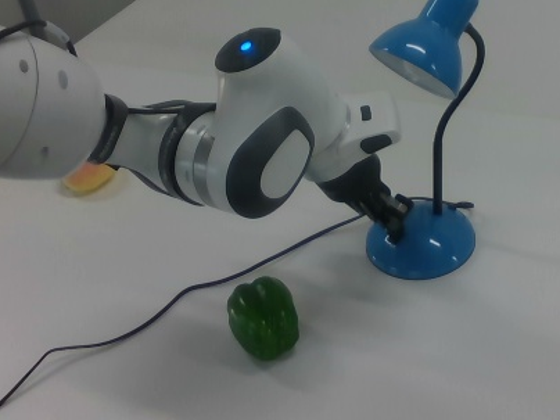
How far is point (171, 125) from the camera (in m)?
0.826
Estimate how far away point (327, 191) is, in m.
0.927
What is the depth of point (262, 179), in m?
0.770
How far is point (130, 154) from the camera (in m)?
0.805
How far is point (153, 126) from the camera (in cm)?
82.4
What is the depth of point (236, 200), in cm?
77.2
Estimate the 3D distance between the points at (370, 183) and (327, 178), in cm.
6.0
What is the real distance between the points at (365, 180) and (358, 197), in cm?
2.2
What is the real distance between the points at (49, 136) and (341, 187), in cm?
38.4
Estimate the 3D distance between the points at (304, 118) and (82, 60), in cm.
24.4
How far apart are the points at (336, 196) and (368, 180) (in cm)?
3.9
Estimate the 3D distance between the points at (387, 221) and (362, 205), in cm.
5.5
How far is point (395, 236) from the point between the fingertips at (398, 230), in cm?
1.4
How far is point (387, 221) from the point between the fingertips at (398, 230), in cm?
5.0
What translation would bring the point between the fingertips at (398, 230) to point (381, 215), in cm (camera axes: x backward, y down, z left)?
5.7, -2.5, 2.3
